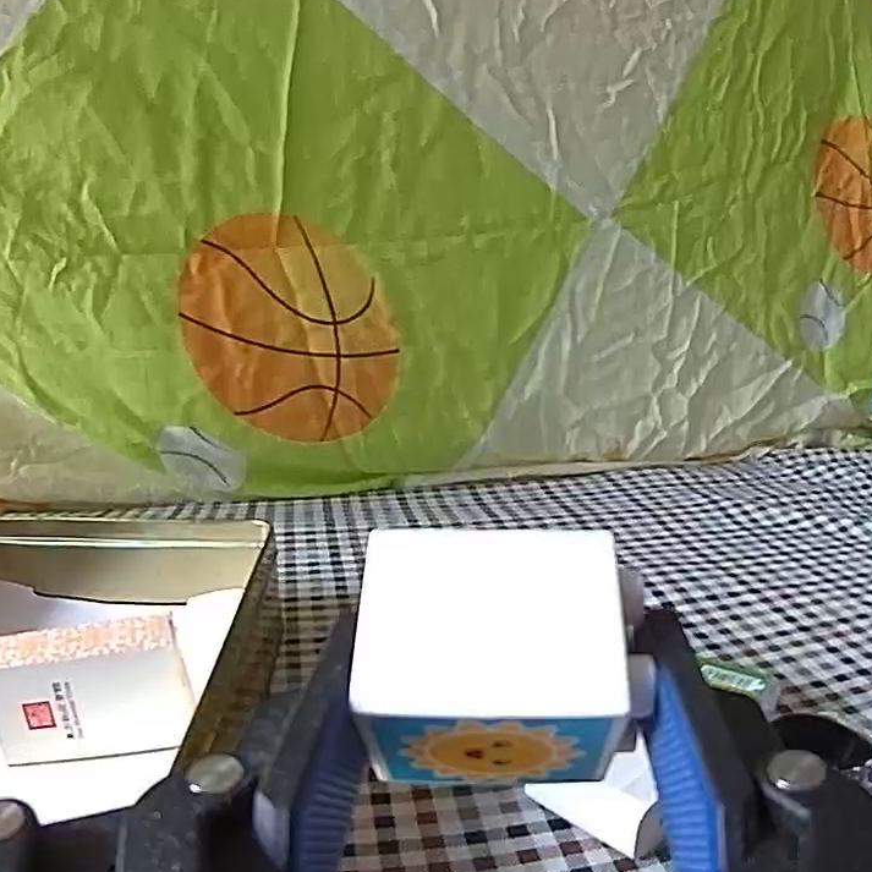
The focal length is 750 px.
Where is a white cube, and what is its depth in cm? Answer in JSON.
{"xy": [491, 652], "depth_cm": 10.0}
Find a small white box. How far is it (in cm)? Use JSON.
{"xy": [81, 689], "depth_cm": 21.8}
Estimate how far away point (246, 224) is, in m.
0.467
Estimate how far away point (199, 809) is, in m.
0.068
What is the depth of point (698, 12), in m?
0.565
